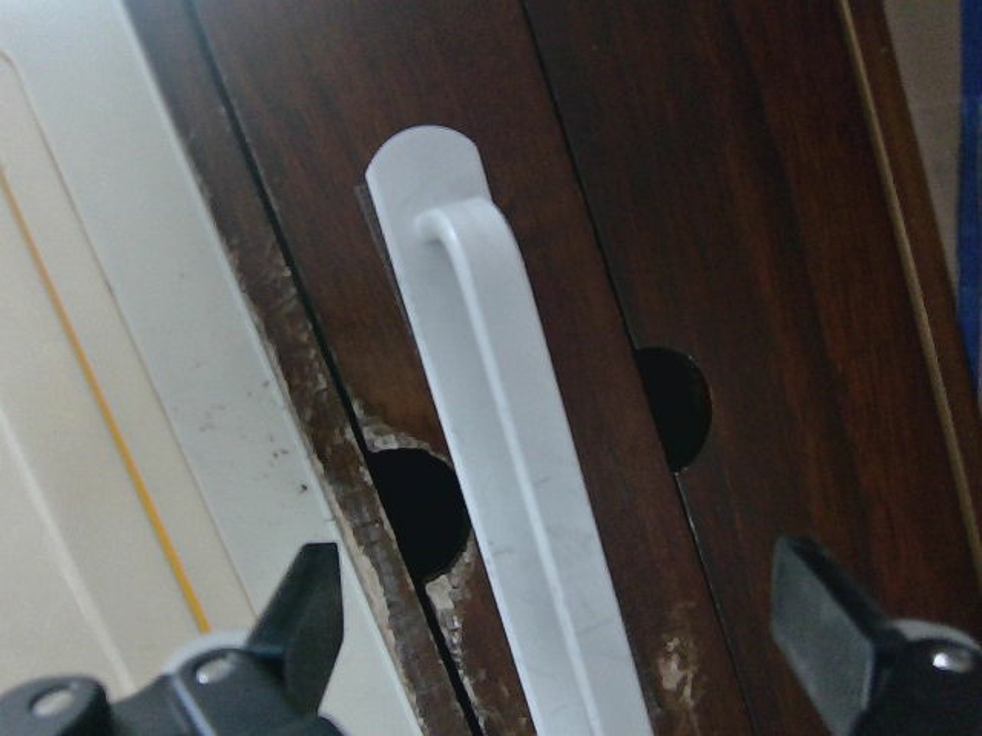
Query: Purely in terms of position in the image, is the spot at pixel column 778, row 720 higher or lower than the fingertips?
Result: lower
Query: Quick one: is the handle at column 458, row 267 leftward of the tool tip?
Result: yes
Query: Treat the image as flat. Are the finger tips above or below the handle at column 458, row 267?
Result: below
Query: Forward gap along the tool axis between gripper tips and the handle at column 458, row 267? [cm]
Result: around 1.0cm
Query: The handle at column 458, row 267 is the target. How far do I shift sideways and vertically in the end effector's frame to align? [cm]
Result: 2.2cm left and 5.9cm up
